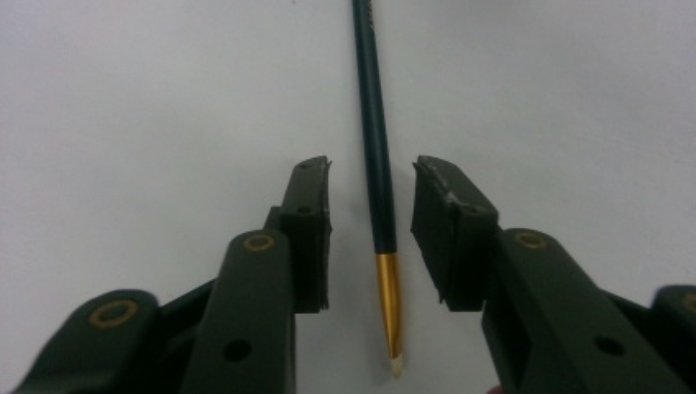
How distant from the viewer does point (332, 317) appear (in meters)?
0.12

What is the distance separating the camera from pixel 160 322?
0.201ft

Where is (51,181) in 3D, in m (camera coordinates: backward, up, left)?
(-0.126, 0.005, 0.105)

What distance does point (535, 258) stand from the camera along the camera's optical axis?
68 mm

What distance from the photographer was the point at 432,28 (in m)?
0.12

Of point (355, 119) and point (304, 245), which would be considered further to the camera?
point (355, 119)

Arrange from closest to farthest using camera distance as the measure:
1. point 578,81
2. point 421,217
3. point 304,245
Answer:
point 304,245 < point 421,217 < point 578,81

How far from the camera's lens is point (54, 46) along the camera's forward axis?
12.3 centimetres

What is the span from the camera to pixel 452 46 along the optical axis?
0.390ft

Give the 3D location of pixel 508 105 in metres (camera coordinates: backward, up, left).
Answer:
(-0.119, 0.030, -0.054)

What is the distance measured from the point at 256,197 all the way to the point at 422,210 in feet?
0.19

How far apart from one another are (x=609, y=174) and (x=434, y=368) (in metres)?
0.09

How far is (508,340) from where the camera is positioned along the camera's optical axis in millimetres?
68

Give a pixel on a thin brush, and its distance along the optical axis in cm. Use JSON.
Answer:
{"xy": [376, 164], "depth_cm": 11.8}

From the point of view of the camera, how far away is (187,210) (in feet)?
0.41

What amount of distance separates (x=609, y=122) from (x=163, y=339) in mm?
141

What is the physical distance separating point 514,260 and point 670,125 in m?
0.10

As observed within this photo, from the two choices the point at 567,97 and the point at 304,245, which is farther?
the point at 567,97
